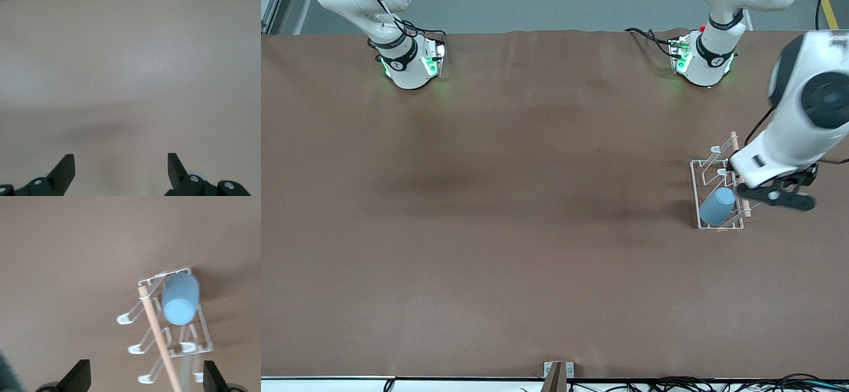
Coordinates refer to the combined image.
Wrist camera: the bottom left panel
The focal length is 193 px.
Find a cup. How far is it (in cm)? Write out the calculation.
Location: (181, 299)
Opposite edges: (161, 298), (199, 298)
Apparent size = 199 − 161 = 38 px
Actual size ≈ 6.9 cm
Distance from the camera = focal length × actual size / apparent size = 193 × 6.9 / 38 = 35.0 cm
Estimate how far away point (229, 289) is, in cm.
46.0
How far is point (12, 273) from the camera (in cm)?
58.6
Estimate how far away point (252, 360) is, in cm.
50.4
